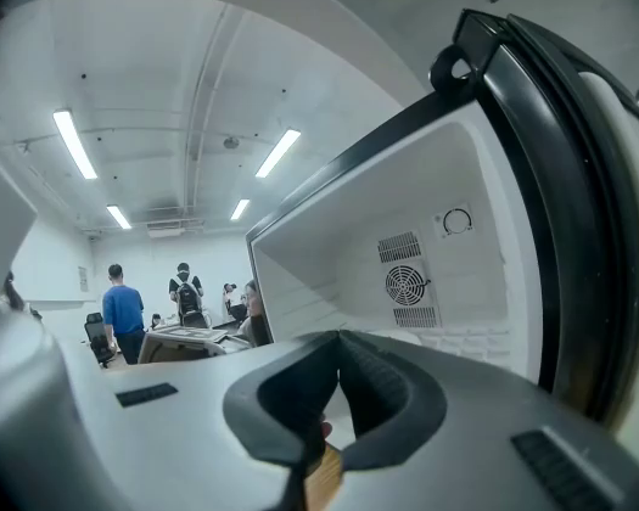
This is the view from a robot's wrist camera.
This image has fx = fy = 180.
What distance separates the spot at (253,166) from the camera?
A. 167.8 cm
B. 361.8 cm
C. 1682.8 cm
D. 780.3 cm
B.
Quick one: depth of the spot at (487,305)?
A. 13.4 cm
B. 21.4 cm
B.
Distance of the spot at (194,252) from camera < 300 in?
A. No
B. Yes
B.
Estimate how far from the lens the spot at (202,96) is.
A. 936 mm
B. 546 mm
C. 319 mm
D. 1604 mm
D.
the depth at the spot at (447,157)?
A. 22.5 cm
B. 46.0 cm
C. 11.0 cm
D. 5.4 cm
C.
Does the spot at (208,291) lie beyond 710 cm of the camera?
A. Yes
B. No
B.
